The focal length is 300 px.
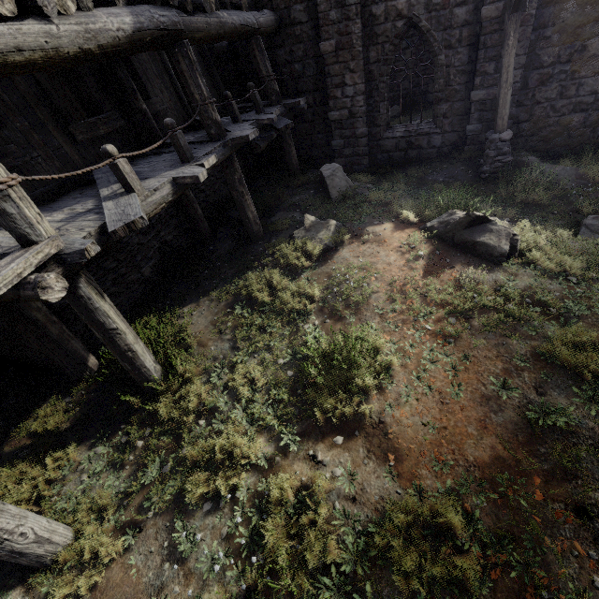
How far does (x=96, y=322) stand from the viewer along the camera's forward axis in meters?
4.21

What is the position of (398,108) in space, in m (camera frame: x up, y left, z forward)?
(11.56, -5.97, 18.09)

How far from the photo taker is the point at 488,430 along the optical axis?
369 centimetres

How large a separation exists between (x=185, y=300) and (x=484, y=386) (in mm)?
6246

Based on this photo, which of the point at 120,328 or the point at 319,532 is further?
the point at 120,328

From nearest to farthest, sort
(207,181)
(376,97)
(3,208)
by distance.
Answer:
(3,208)
(207,181)
(376,97)

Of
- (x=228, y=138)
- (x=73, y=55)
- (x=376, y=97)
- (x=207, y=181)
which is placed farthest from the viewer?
(x=376, y=97)

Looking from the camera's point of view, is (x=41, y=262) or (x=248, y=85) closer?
(x=41, y=262)

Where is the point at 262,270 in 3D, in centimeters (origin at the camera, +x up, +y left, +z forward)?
(70, 91, 734)

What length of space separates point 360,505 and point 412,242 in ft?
16.7

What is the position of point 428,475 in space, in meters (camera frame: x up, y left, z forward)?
(-2.09, -1.52, 3.55)

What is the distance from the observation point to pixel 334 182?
29.6ft

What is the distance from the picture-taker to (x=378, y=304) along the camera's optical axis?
5562mm

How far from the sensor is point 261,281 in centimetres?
654

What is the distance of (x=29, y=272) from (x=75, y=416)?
3.34m

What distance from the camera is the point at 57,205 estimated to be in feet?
17.3

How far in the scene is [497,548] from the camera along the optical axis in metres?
2.89

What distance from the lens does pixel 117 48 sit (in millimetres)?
4645

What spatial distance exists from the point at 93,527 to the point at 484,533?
15.6ft

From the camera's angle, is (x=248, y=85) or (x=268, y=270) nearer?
(x=268, y=270)

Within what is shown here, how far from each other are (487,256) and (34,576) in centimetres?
821

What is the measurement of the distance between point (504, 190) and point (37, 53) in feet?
35.3

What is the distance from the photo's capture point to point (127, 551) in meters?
3.75
